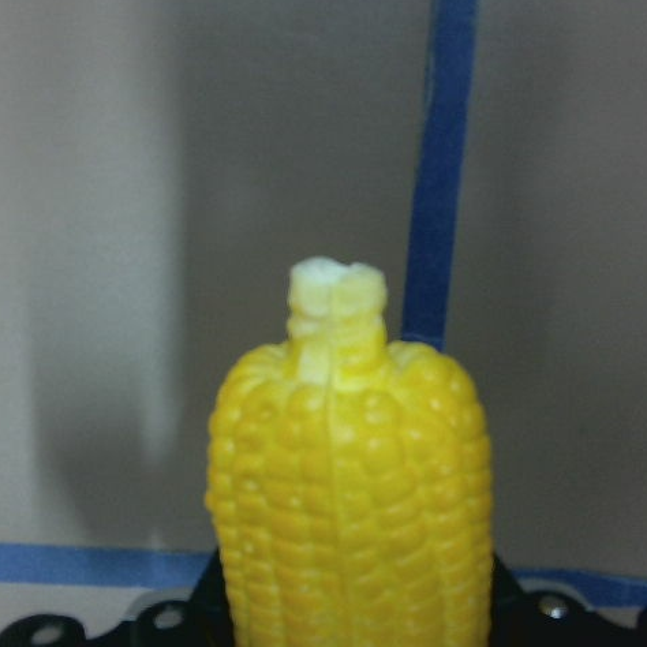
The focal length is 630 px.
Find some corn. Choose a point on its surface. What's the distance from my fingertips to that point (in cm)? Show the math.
Where the fingertips would meet: at (346, 548), depth ~ 16.0 cm
Corn: at (350, 493), depth ~ 10.3 cm
Ahead = object depth - fingertip depth = 10.3 - 16.0 = -5.7 cm
Right of the fingertips ~ -0.4 cm
Down from the fingertips ~ -3.0 cm
Total distance = sqrt(ahead**2 + right**2 + down**2) = sqrt((-5.7)**2 + (-0.4)**2 + (-3.0)**2) = 6.5 cm
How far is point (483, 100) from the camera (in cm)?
14.0
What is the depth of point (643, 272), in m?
0.148
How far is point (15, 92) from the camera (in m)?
0.137
